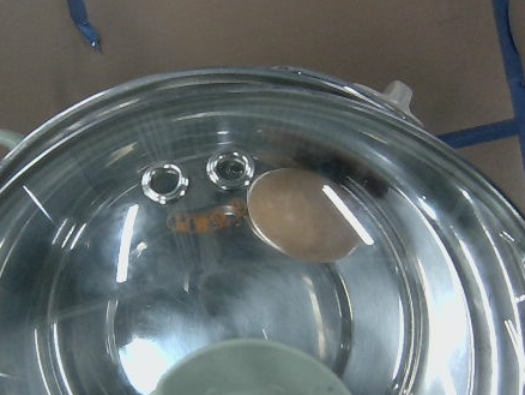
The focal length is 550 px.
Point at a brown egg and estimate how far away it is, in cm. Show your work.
Position in the image: (299, 210)
Endpoints: (261, 237), (344, 194)
Size in pixels = sqrt((344 - 261)**2 + (237 - 194)**2) = 93 px
Real size ~ 4.7 cm
Distance = focal length * real size / size in pixels = 550 * 4.7 / 93 = 27.8 cm
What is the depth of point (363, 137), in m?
0.213
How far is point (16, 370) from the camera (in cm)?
25.1
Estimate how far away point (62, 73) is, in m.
0.335
